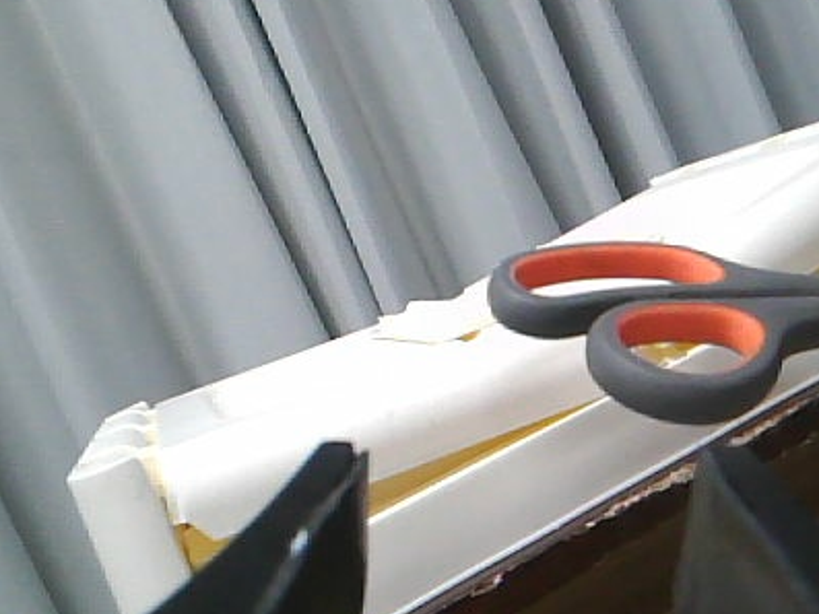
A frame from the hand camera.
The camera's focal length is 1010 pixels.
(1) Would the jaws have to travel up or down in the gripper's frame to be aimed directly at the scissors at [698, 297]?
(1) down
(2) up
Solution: 1
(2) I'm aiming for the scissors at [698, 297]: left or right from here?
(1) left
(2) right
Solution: 2
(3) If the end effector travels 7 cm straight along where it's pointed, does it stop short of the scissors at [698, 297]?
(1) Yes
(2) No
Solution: 1
